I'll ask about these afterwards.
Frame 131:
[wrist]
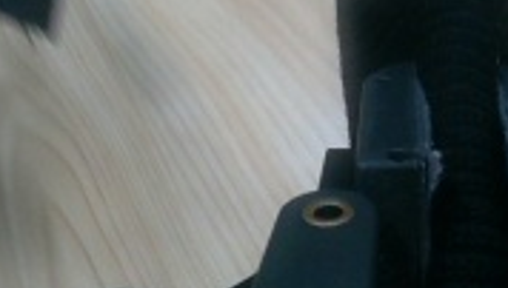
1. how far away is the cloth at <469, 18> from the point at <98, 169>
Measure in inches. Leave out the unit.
8
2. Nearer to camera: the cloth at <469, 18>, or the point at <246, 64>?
cloth at <469, 18>
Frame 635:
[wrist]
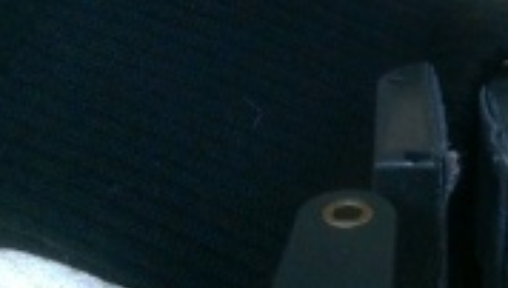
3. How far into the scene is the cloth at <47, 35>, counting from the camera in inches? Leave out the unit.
5
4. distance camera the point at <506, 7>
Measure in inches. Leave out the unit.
4
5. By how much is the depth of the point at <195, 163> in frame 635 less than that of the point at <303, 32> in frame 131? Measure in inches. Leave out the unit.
7
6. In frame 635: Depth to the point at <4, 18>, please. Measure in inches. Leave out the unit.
5
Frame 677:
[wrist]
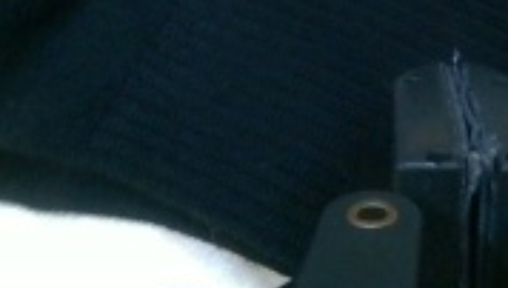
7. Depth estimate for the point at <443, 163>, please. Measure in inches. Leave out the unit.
3
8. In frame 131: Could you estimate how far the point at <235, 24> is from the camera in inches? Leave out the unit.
12
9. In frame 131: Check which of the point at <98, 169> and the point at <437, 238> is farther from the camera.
point at <98, 169>
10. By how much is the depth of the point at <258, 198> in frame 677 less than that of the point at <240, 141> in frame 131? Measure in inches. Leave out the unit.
7
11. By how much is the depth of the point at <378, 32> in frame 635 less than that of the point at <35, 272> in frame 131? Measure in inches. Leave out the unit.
5
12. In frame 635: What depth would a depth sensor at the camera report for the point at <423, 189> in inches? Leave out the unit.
3
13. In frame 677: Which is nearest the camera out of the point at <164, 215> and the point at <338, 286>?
point at <338, 286>
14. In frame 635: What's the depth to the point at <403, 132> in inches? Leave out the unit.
3
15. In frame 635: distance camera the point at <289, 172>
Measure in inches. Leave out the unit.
4
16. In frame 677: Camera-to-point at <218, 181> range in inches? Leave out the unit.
4
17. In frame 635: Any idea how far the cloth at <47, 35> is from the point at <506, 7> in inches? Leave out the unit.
3
